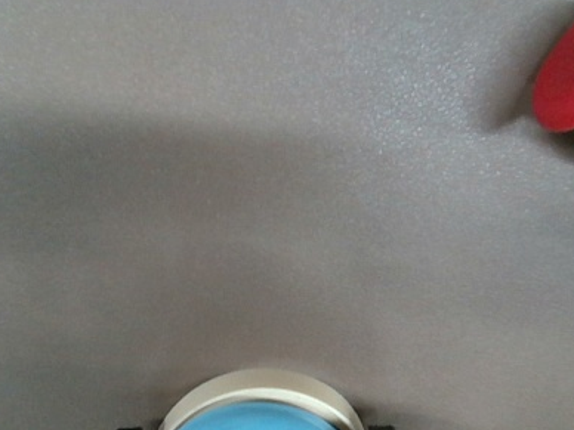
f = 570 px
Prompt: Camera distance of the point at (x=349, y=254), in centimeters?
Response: 15.2 centimeters.

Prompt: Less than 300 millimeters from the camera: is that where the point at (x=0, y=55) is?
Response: Yes.

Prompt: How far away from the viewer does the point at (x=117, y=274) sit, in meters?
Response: 0.151 meters.

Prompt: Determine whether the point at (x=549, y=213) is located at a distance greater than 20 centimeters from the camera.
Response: No.

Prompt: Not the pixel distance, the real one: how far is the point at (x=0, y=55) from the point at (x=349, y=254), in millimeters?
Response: 101 millimeters.

